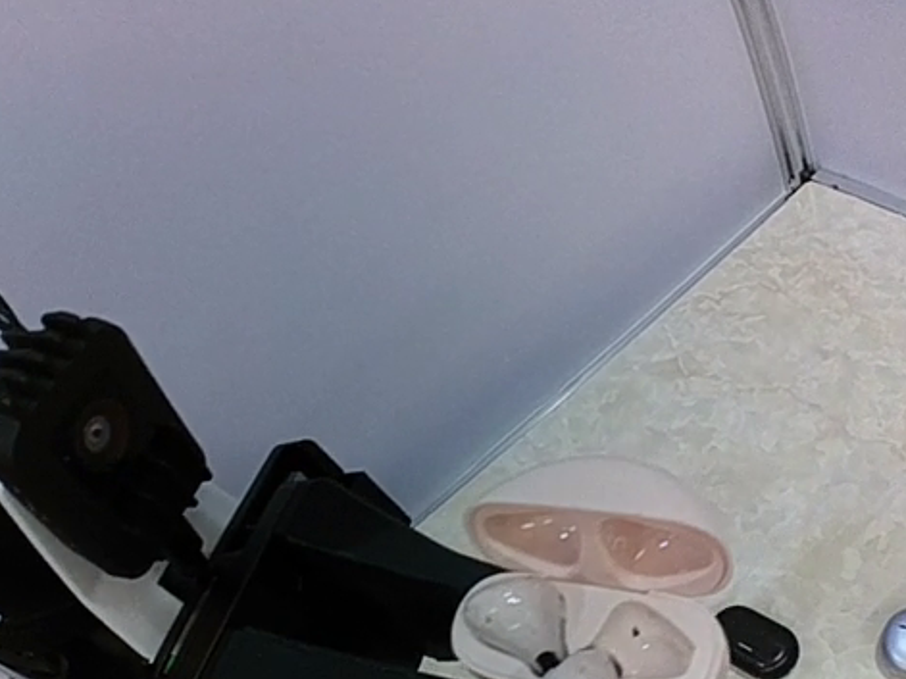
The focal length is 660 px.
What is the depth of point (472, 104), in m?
0.491
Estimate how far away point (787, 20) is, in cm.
51.5
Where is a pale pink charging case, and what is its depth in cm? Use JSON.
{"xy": [624, 539], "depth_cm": 10.3}
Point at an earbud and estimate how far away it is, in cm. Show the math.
Location: (518, 616)
Edges: (475, 589), (564, 639)
Size in the image = √((564 - 475)² + (639 - 589)²) = 102 px
True size ≈ 1.7 cm
Depth = focal length · true size / size in the image = 660 · 1.7 / 102 = 11.0 cm
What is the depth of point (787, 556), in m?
0.429
